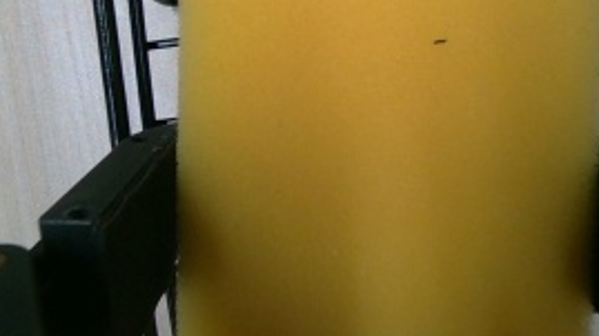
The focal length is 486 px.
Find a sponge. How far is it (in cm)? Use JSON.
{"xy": [391, 125], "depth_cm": 7.2}
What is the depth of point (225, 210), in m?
0.07
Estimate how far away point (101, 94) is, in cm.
14.8
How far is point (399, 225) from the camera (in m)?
0.06
